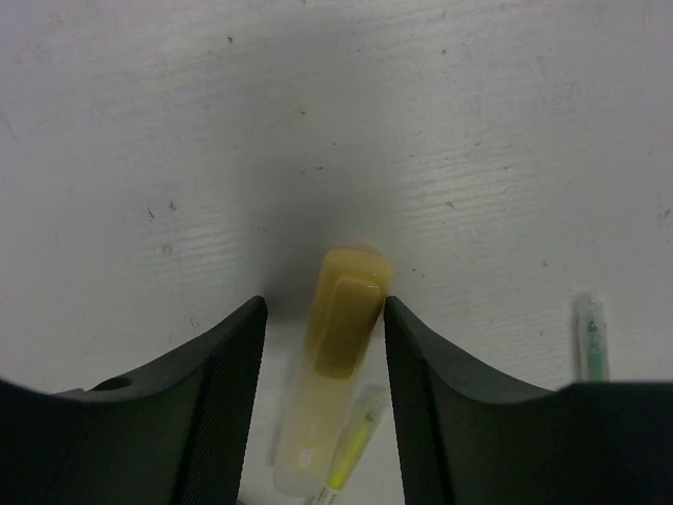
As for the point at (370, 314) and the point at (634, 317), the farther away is the point at (634, 317).
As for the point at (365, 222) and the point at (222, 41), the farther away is the point at (365, 222).
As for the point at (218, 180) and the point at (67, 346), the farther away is the point at (67, 346).
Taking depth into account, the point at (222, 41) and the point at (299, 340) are 103 mm apart.
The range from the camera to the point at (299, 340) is 157 mm.
